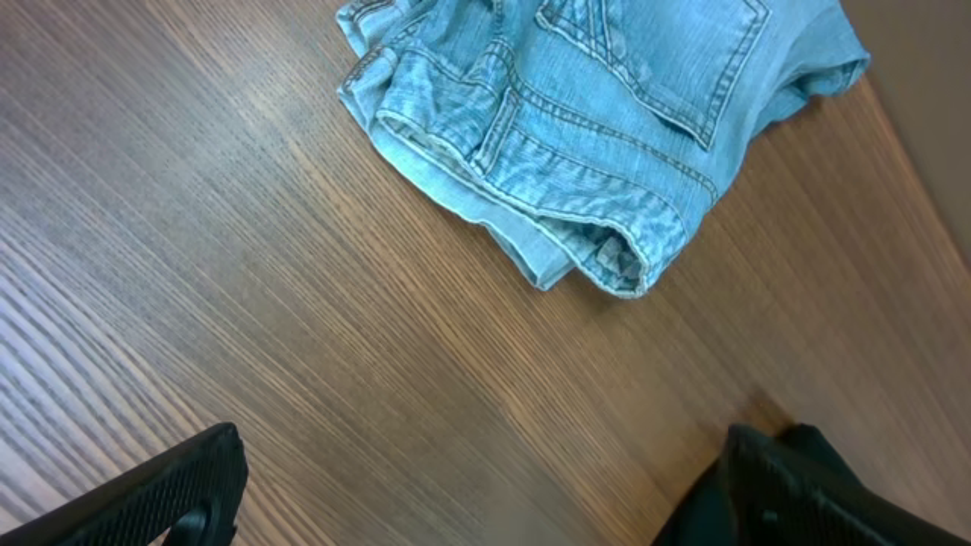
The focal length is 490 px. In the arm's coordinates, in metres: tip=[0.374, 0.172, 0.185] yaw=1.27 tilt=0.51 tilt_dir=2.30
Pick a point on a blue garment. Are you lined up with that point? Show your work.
Blue garment: pixel (568, 114)
Going straight down, the gripper lands at: (390, 323)
Error right in the image ≈ 0.096 m
Error up in the image ≈ 0.120 m
Image right, in the arm's axes = (cos(yaw), sin(yaw)) = (cos(1.27), sin(1.27)) = (0.296, 0.955)
Image up, in the arm's axes = (-sin(yaw), cos(yaw)) = (-0.955, 0.296)
Move = error right * image right + error up * image up = 0.096 * (0.296, 0.955) + 0.120 * (-0.955, 0.296) = (-0.086, 0.127) m
Goal = tip + move = (0.374, 0.172) + (-0.086, 0.127) = (0.288, 0.299) m
Distance to move = sqrt((-0.086)^2 + 0.127^2) = 0.153 m
Lined up (within 0.02 m)? 0.153 >= 0.02, so no
